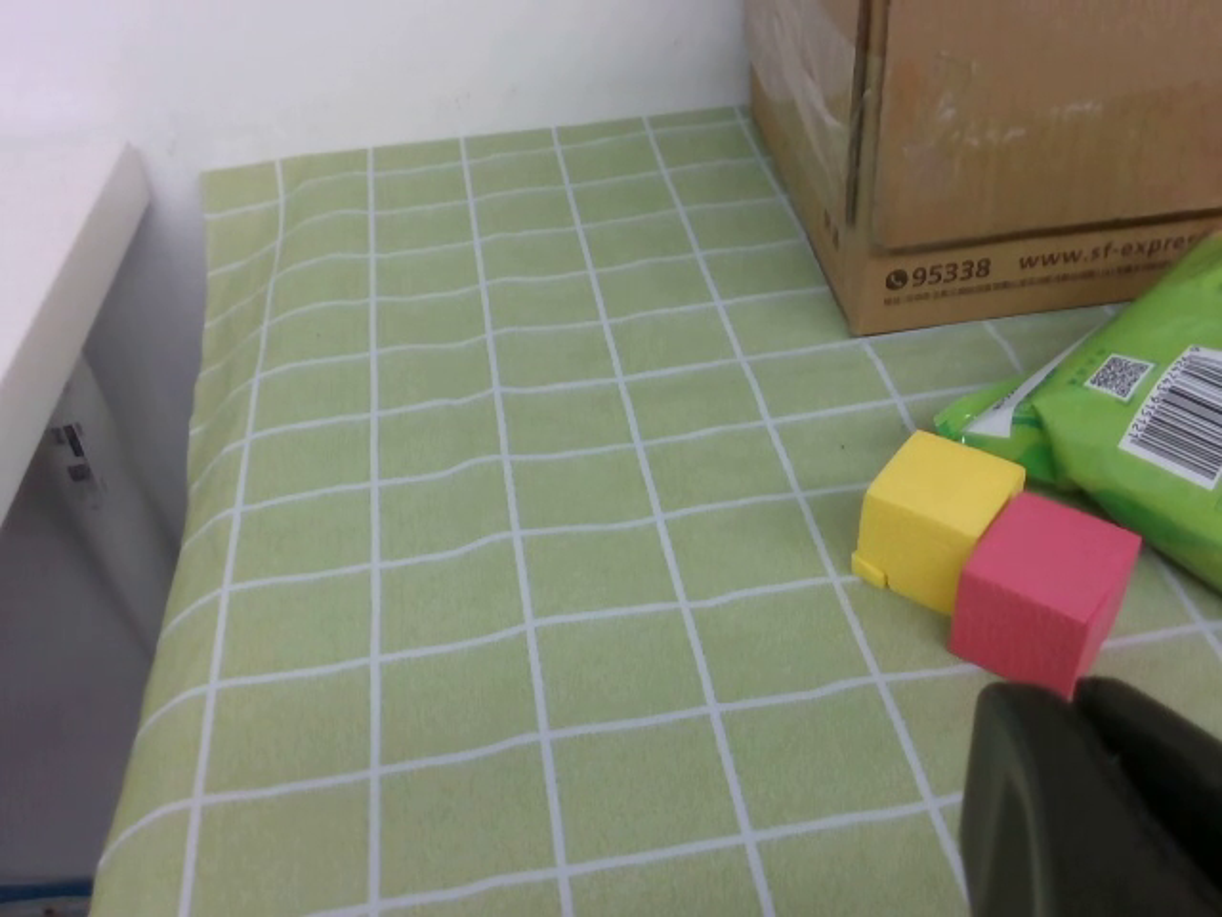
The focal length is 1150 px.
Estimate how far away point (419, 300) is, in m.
0.521
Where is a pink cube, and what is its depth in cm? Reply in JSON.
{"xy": [1051, 568], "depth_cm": 32.0}
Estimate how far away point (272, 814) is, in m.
0.324
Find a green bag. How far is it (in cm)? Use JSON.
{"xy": [1117, 421], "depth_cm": 35.3}
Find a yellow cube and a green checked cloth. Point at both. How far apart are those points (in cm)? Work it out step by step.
Yellow cube: at (936, 497), depth ≈ 34.5 cm
Green checked cloth: at (524, 640), depth ≈ 36.3 cm
Offset across the image ≈ 13.2 cm
Depth offset = 36.3 − 34.5 = 1.8 cm
Straight-line distance = √(offset across the image² + depth offset²) = √(13.2² + 1.8²) = 13.3 cm
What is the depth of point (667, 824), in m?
0.312
